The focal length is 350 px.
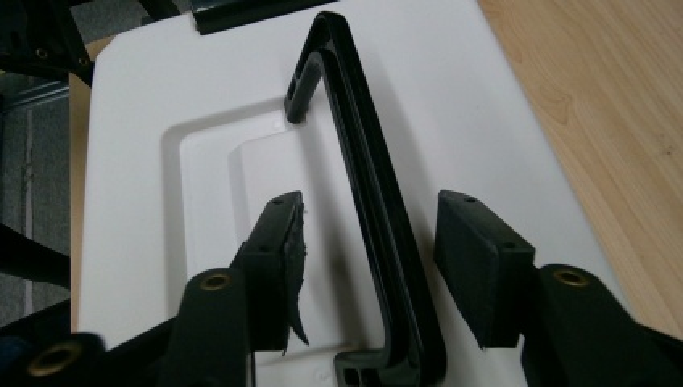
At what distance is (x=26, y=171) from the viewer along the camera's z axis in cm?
102.1

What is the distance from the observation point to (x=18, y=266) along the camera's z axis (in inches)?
16.61

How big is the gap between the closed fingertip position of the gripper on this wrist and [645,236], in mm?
241

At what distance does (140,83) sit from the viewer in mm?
193

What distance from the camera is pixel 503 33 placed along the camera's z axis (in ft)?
1.03

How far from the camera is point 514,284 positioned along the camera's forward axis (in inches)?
2.62

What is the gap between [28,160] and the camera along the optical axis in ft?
3.40

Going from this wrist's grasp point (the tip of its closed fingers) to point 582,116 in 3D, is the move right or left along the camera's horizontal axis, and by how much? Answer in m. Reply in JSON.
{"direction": "right", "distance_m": 0.183}

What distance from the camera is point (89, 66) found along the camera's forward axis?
22.5 centimetres

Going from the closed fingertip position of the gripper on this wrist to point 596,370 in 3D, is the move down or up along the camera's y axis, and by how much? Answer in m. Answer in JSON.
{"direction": "down", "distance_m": 0.017}

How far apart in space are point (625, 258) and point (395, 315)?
23.1cm

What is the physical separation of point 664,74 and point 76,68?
42.9 centimetres

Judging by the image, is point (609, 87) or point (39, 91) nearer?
point (609, 87)

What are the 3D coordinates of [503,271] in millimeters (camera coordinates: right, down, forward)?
(31, 15, 66)

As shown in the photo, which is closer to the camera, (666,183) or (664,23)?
(666,183)

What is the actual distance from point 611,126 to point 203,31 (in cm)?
30.1

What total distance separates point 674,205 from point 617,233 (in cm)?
4.5

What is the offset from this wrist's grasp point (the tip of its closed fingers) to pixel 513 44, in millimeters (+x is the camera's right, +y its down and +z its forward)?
(143, -138, 195)

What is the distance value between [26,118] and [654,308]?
59.32 inches

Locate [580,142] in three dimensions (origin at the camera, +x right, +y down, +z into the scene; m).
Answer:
(0.186, -0.039, 0.270)

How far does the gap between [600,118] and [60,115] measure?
4.488 feet

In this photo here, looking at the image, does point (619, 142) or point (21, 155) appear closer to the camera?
point (619, 142)

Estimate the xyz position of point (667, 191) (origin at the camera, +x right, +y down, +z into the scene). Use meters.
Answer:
(0.234, -0.001, 0.250)

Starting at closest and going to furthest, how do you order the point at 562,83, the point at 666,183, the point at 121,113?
the point at 121,113
the point at 666,183
the point at 562,83

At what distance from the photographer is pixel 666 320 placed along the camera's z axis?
0.22m

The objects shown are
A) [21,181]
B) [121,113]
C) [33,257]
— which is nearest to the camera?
[121,113]

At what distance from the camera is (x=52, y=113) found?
1093 millimetres
